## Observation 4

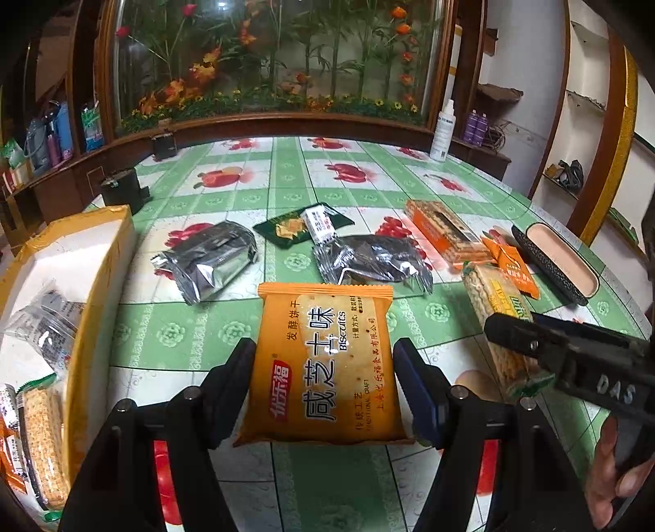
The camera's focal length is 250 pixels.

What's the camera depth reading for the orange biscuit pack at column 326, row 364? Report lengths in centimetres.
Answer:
11.1
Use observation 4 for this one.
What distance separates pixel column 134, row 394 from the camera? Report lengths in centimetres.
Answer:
11.3
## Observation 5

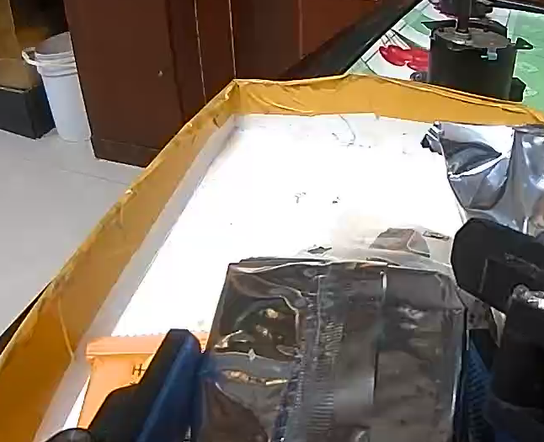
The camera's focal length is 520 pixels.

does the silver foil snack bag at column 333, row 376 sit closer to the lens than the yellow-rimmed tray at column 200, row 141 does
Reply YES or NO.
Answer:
YES.
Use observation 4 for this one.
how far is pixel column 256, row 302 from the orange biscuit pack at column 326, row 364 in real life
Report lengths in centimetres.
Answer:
8.9
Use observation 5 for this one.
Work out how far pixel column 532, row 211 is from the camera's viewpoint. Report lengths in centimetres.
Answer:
11.8
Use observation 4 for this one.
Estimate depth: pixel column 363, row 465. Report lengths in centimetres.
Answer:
10.4
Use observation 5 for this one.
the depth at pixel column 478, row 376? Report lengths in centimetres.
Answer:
9.5
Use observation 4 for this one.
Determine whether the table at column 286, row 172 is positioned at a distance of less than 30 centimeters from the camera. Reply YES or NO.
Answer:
NO.
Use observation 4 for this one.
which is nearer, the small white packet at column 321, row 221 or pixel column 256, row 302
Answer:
pixel column 256, row 302
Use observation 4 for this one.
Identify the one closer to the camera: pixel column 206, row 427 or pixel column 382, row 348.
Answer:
pixel column 206, row 427
